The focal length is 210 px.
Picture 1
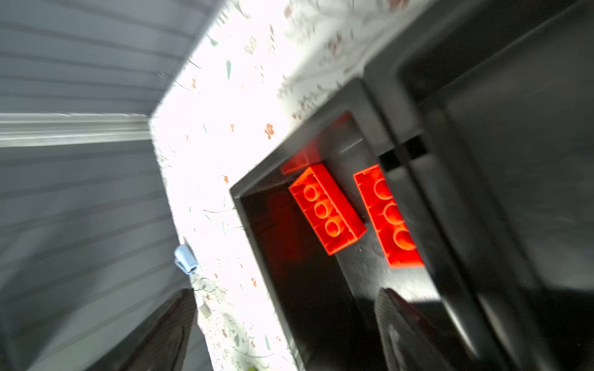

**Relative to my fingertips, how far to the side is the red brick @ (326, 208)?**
3.0 cm to the right

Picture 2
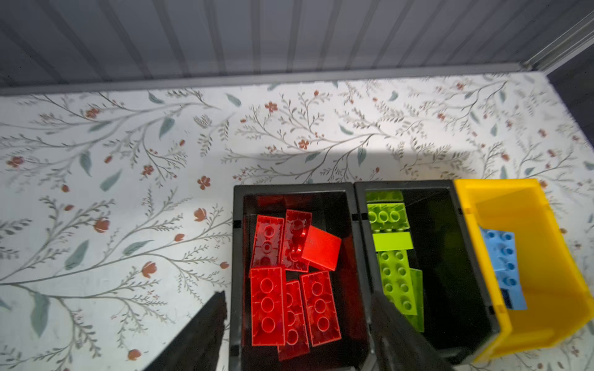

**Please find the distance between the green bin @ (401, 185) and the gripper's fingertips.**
roughly 17.6 cm

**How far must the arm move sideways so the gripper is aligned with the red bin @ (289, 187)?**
0.7 cm to the left

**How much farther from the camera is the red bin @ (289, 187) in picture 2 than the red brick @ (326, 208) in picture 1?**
3.4 cm

